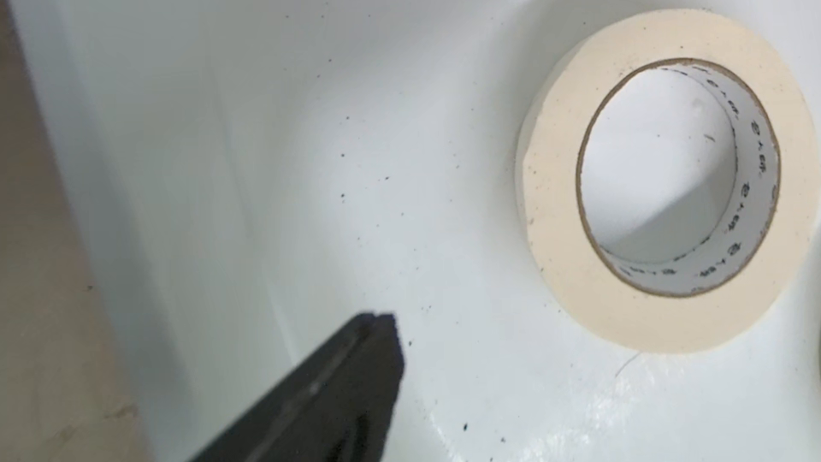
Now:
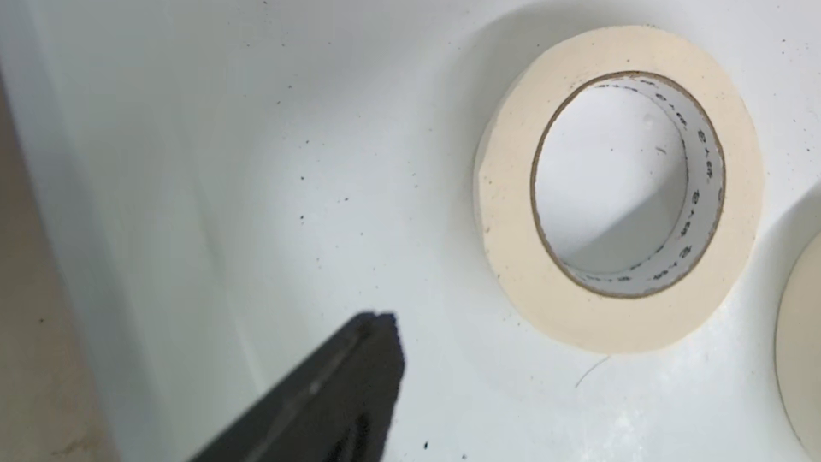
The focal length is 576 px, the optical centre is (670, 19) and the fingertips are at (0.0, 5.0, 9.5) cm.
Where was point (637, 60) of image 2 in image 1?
[691, 46]
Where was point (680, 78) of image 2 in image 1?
[735, 66]
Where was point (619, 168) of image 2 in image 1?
[665, 155]
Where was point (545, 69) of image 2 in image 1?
[594, 54]
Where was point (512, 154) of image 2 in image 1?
[557, 143]
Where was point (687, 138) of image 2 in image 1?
[738, 126]
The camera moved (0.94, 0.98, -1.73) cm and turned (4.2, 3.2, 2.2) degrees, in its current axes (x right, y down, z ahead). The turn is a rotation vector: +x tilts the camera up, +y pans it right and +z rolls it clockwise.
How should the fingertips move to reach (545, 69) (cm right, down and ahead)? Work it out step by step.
Same point in image 1: (594, 54)
Lens distortion: small
With the camera's turn undone = (594, 54) rotated by (-4.2, -3.2, -2.2) degrees = (563, 101)
Shift in y = 101 - 69 = 32 px
Pixels from centre = 101 - 19 = 82 px
Depth = (focal length · move down - pixels from centre · move ahead) / shift = (576 · 0.98 - 82 · (-1.73)) / 32 = (564.48 - (-141.86)) / 32 = 706.34 / 32 = 22.1 cm
Right of the camera = (x - centre x) · depth / focal length = (545 - 670) · 22.1 / 576 = -4.8 cm
Down from the camera = (y - centre y) · depth / focal length = (69 - 19) · 22.1 / 576 = 1.9 cm
Offset = (right, down, depth) - fingertips = (-4.8, 1.9, 22.1) - (0.0, 5.0, 9.5) = (-4.8, -3.1, 12.6) cm
Between the fingers? no
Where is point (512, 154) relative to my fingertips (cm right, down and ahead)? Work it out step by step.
Same point in image 1: (557, 143)
Lens distortion: small
With the camera's turn undone = (557, 143) rotated by (-4.2, -3.2, -2.2) degrees = (527, 195)
Shift in y = 195 - 154 = 41 px
Pixels from centre = 195 - 19 = 176 px
Depth = (focal length · move down - pixels from centre · move ahead) / shift = (576 · 0.98 - 176 · (-1.73)) / 41 = (564.48 - (-304.48)) / 41 = 868.96 / 41 = 21.2 cm
Right of the camera ≈ -5.8 cm
Down from the camera ≈ 4.6 cm
Offset = (right, down, depth) - fingertips = (-5.8, 4.6, 21.2) - (0.0, 5.0, 9.5) = (-5.8, -0.4, 11.7) cm
Between the fingers? no
